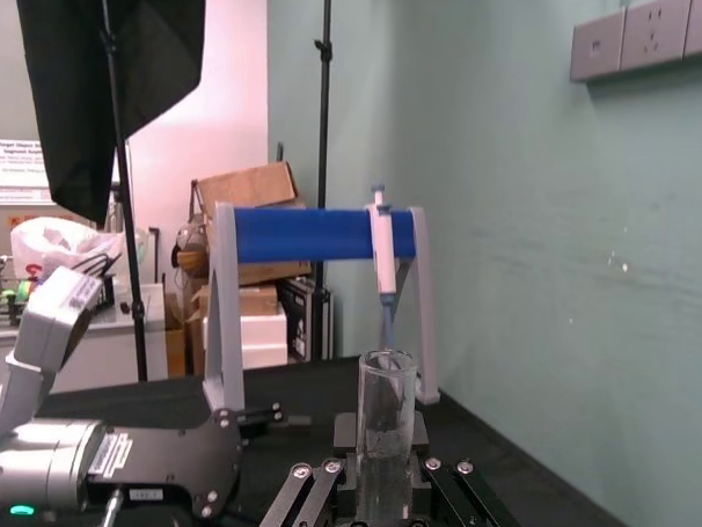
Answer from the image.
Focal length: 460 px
Of the spot at pixel 11,121 and the spot at pixel 128,352, nearest the camera position is the spot at pixel 128,352.
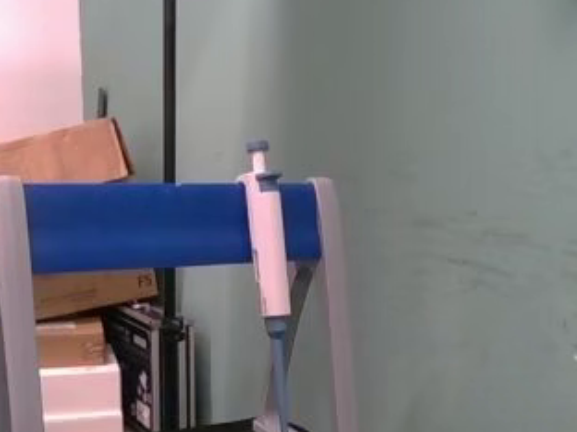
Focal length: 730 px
Of the spot at pixel 557,50 and the spot at pixel 206,351, nearest the camera position is the spot at pixel 557,50.
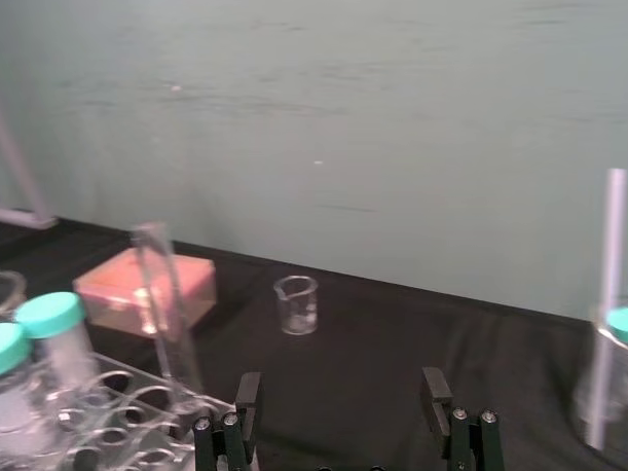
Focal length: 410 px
Of the spot at pixel 206,144 and the spot at pixel 480,106, nearest the camera position is the spot at pixel 480,106.
